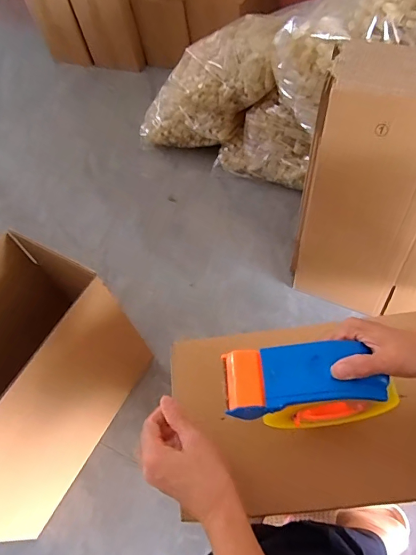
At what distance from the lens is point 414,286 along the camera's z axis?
0.788m

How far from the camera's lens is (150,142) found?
1.242 metres

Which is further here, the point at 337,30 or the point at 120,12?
the point at 120,12

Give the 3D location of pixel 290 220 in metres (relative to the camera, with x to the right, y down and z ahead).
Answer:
(0.221, -0.153, 1.072)

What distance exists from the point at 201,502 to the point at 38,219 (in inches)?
39.46

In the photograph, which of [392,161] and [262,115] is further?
[262,115]

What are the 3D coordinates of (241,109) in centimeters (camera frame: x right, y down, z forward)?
(8.6, -43.3, 104.0)

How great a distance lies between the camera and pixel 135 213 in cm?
117.4

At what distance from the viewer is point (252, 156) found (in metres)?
1.080

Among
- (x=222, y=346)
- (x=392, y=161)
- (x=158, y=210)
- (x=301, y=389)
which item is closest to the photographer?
(x=301, y=389)

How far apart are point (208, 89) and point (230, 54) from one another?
0.345 feet

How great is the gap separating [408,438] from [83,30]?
1.624 meters

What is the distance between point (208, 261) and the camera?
1018mm

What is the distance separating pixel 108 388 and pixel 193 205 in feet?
1.736

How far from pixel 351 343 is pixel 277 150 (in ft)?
2.493

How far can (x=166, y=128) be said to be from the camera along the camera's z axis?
1.162 metres

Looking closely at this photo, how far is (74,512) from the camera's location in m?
0.772

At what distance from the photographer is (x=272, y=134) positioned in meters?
1.002

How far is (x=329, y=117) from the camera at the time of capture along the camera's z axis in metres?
0.660

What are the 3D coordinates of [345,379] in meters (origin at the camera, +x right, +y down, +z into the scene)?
(0.123, 0.090, 0.358)

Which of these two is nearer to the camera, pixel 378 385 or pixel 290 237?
pixel 378 385

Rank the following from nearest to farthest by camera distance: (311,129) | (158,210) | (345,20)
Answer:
1. (345,20)
2. (311,129)
3. (158,210)

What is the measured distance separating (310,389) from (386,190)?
0.492 meters
